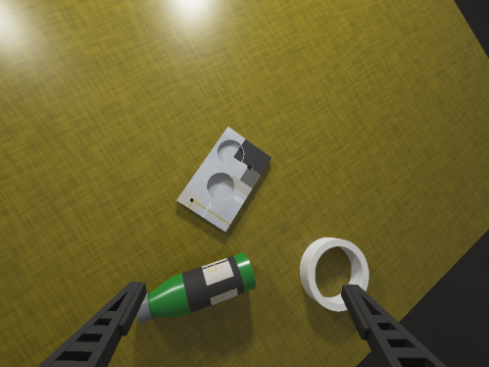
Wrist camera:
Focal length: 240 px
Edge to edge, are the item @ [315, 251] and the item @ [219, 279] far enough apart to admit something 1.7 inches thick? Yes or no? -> Yes
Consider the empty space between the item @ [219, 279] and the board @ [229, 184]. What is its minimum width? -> 1.2 inches
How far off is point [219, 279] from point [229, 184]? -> 4.8 inches
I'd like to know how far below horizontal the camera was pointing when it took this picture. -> 74°
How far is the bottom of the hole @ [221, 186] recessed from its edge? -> 0.3 inches
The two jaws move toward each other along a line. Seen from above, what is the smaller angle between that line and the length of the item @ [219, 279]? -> 16°
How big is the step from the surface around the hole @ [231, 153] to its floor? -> 0.2 inches
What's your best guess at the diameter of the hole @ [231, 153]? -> 1.5 inches
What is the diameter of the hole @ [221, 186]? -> 1.5 inches
